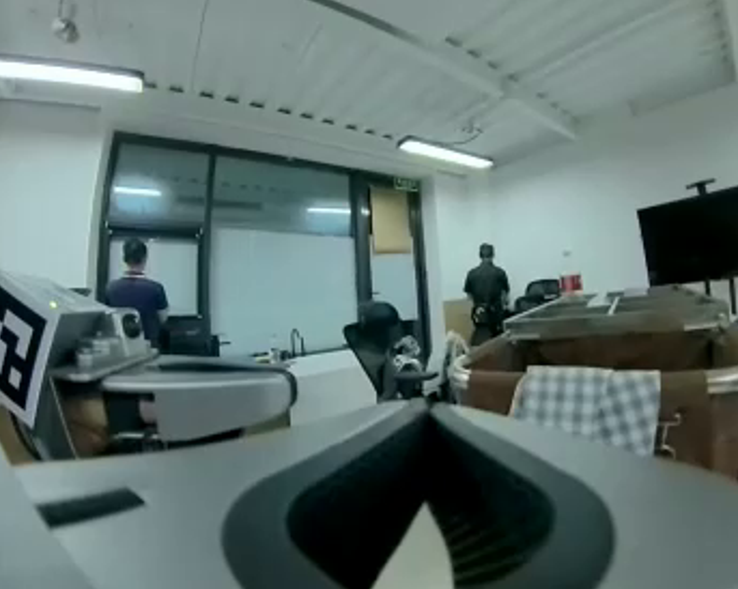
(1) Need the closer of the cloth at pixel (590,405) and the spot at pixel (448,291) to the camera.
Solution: cloth at pixel (590,405)
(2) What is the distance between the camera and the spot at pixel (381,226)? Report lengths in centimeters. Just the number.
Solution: 392.4
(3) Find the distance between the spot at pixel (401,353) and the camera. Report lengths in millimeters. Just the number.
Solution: 1920
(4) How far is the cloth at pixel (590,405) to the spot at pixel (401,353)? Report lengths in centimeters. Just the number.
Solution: 164.5
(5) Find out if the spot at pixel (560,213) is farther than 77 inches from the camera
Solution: yes
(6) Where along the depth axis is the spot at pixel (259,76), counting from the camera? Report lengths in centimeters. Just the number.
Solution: 228.6
